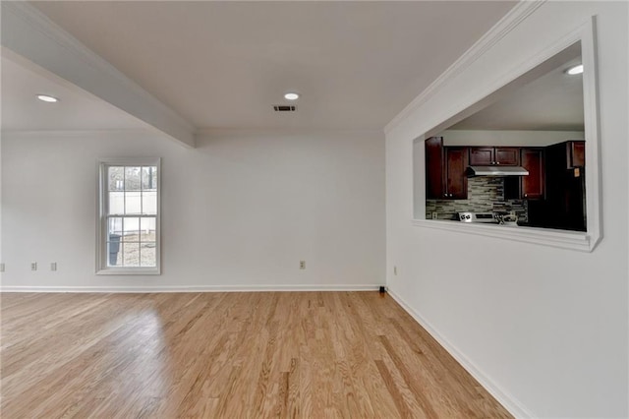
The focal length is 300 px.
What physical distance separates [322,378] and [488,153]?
12.8 ft

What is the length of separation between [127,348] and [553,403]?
3197mm

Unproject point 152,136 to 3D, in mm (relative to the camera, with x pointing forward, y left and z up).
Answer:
(4625, 2476, 1121)

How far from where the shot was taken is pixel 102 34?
205cm

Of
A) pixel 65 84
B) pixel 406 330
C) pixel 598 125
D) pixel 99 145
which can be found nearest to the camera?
pixel 598 125

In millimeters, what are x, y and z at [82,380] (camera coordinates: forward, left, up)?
(2260, 1739, -1276)

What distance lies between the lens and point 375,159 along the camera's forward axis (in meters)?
4.67

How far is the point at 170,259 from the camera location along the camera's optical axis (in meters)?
4.61

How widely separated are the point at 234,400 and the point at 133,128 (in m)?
4.15

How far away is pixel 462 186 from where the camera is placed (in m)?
4.46

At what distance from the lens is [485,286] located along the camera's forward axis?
220cm

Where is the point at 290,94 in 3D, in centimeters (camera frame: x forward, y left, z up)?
(314, 25, 119)

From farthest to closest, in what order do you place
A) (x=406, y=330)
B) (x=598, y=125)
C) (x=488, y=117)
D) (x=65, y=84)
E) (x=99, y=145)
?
(x=99, y=145) → (x=488, y=117) → (x=406, y=330) → (x=65, y=84) → (x=598, y=125)

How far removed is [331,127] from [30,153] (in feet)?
15.1

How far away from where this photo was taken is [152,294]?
4.48m

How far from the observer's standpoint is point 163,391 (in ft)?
6.87

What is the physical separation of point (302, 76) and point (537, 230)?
7.04 ft

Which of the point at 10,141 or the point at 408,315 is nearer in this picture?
the point at 408,315

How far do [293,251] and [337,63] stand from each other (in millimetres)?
2898

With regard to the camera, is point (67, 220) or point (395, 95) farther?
point (67, 220)

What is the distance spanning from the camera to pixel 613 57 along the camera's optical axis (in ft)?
4.15

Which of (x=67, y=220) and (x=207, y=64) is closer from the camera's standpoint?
(x=207, y=64)

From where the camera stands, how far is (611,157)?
1.27 meters
